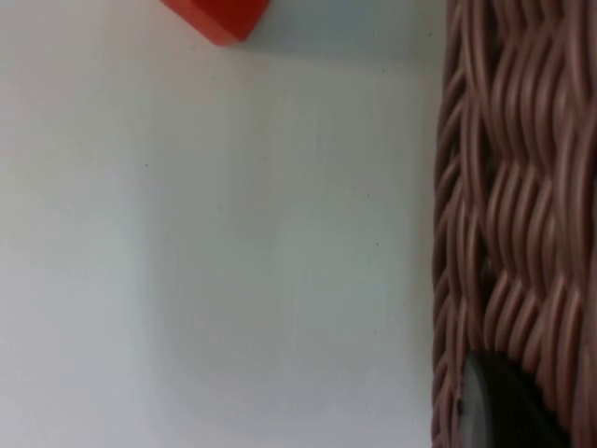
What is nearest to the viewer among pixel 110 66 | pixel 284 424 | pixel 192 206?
pixel 110 66

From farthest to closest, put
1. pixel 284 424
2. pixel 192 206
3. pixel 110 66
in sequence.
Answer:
pixel 284 424
pixel 192 206
pixel 110 66

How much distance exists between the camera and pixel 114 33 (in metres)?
0.19

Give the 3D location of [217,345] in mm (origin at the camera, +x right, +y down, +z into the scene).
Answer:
(-33, 44, 225)

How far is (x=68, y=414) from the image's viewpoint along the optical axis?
20.9 cm

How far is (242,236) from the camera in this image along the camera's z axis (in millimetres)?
218

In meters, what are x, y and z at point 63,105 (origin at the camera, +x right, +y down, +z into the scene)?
(-0.077, -0.042, 0.186)

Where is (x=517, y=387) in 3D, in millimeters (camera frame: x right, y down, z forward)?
(46, 33, 123)

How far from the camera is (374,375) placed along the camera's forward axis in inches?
10.09

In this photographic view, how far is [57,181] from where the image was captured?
19.0 centimetres

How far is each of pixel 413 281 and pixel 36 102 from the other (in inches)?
6.41

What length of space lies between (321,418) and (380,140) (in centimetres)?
12.2

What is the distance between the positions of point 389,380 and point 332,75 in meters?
0.14

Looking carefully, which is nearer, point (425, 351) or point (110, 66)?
point (110, 66)

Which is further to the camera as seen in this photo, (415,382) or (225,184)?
(415,382)

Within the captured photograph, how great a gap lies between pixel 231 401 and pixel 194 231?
0.241ft

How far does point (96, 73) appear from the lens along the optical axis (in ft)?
0.61

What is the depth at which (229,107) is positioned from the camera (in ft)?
0.67

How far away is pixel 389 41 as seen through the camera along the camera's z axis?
22.2 cm

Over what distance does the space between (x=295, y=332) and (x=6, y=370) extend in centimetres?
10.6

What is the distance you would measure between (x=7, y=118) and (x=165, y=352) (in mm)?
98

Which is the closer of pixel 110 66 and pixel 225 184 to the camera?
pixel 110 66

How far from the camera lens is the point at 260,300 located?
0.23 m
